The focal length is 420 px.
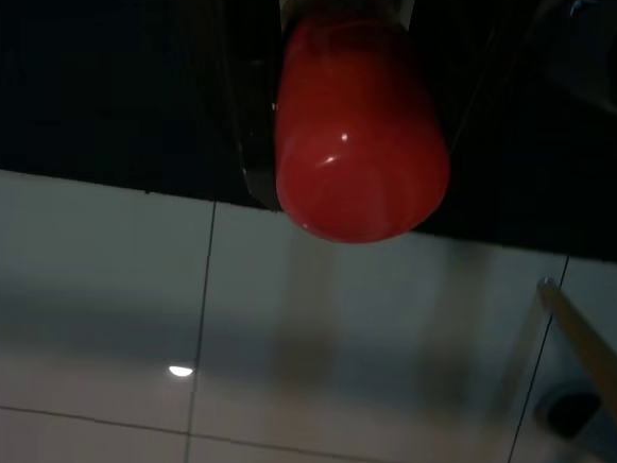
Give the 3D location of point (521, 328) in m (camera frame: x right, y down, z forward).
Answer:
(0.339, 0.154, 0.665)

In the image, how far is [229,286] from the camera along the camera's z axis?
25.64 inches

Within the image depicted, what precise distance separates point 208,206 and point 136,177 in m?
0.108

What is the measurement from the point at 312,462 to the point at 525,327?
1.380ft

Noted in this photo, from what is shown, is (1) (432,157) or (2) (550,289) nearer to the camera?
(1) (432,157)

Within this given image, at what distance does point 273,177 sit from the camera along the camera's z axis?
0.247ft

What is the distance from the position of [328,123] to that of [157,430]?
30.63 inches

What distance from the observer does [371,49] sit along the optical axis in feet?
0.223

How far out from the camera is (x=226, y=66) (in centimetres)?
6.2

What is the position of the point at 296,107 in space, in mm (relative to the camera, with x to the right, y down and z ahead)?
(-2, -19, 66)

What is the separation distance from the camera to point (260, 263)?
644 mm

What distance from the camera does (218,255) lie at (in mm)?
639

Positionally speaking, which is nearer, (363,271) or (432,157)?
(432,157)

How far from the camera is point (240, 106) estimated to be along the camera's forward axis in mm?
67

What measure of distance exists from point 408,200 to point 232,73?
0.033m

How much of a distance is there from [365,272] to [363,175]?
595 millimetres

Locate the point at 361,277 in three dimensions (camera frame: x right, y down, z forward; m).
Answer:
(0.082, 0.071, 0.650)

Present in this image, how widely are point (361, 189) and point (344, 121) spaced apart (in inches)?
0.40

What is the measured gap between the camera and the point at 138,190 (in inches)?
23.78

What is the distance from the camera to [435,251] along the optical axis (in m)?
0.638
